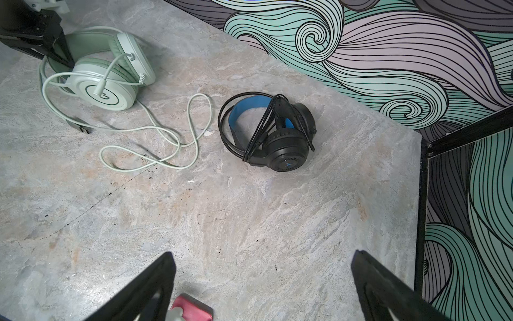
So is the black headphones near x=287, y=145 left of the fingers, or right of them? right
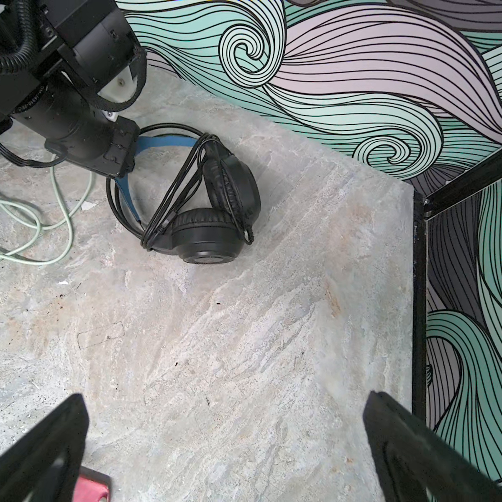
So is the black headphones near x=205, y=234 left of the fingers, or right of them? left
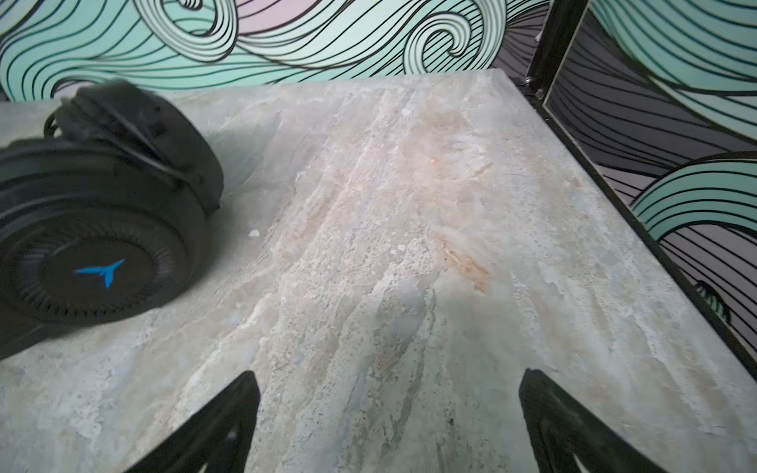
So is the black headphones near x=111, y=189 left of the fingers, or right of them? left
